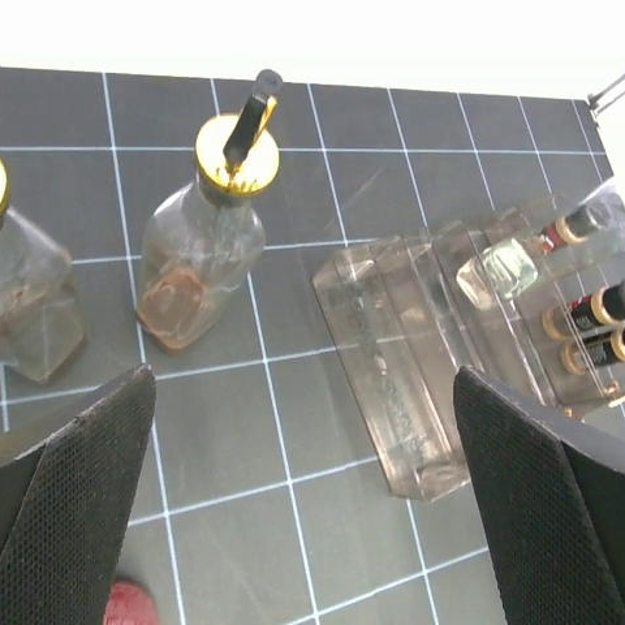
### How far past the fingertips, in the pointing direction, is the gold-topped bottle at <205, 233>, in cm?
approx. 11.1 centimeters

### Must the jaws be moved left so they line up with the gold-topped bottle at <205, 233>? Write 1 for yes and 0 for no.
1

